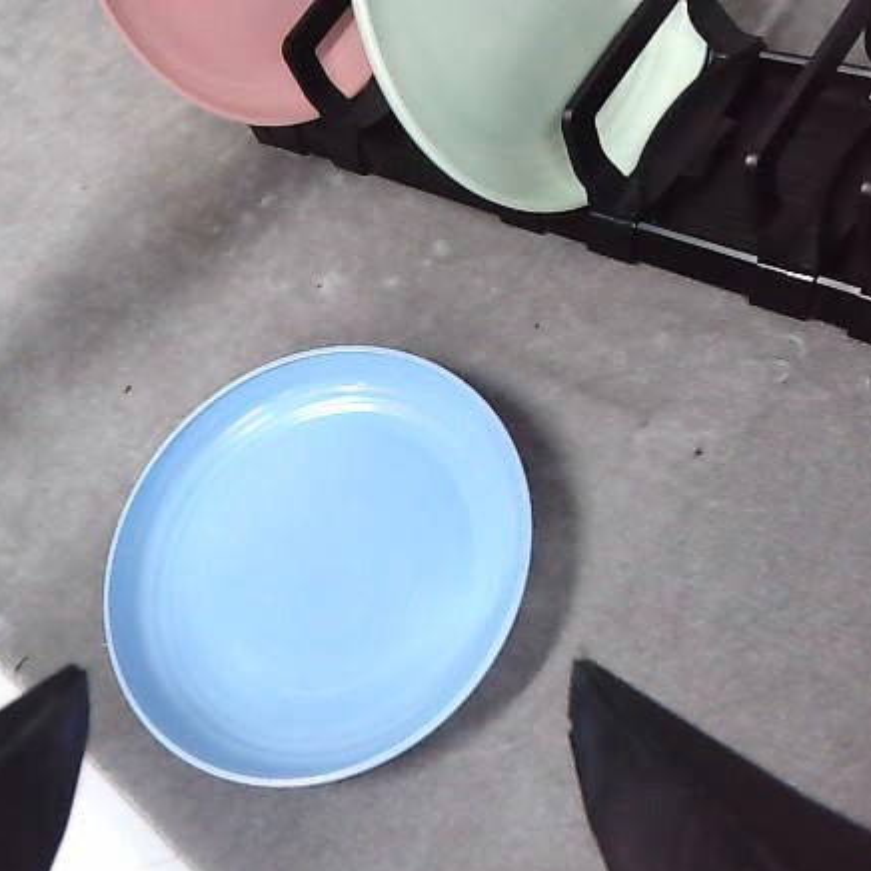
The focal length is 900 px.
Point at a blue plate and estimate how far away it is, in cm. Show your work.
Position in the image: (322, 558)
Endpoints: (151, 734), (486, 399)
Size in pixels = sqrt((486 - 151)**2 + (734 - 399)**2) = 474 px
True size ~ 19.7 cm
Depth = focal length * true size / size in pixels = 900 * 19.7 / 474 = 37.4 cm
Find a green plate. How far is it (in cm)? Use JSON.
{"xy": [510, 92], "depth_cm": 39.4}
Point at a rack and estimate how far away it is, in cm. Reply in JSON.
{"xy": [788, 198], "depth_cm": 36.0}
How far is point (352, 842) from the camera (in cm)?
34.9
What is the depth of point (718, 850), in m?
0.083
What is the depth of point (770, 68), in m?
0.405
